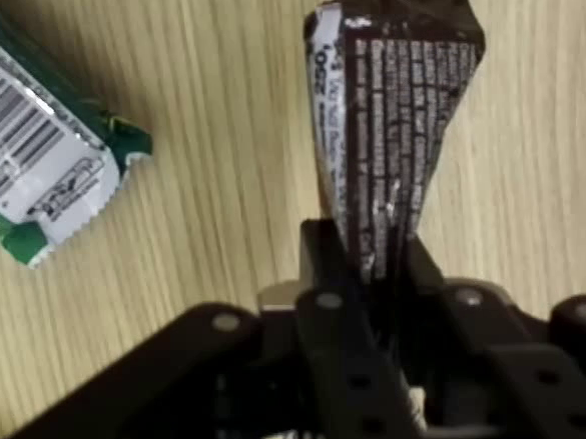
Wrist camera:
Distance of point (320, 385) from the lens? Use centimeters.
10cm

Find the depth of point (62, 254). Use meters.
0.21m

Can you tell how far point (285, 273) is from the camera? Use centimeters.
22cm

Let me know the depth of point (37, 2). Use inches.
7in

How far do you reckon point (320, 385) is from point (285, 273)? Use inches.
5in

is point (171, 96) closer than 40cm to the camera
yes

